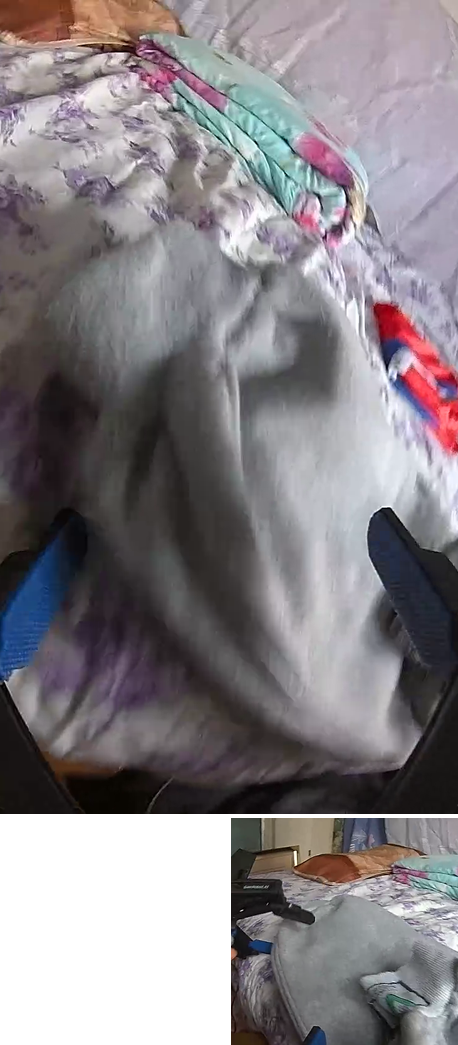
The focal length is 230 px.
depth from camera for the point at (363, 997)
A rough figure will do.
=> Roughly 9 inches.
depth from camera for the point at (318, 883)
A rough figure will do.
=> Roughly 32 inches.
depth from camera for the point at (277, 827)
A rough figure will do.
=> Roughly 62 inches.
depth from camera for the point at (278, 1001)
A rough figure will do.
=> Roughly 10 inches.
